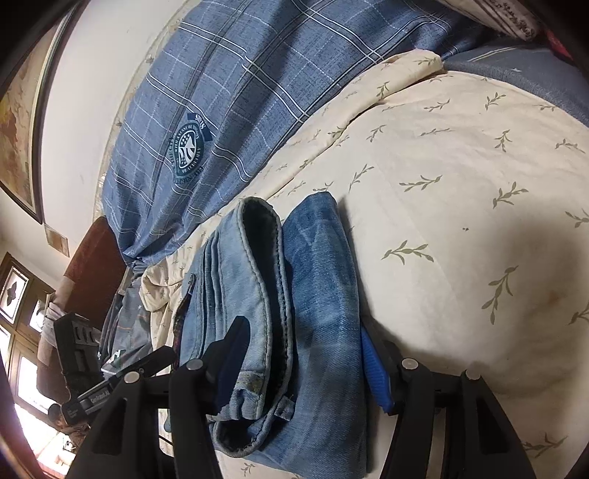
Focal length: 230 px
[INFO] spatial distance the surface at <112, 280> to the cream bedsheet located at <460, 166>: 124.2 cm.
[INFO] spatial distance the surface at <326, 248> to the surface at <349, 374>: 7.1 cm.
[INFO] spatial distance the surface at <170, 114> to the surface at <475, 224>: 56.7 cm.
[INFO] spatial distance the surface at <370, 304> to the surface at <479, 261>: 6.1 cm.
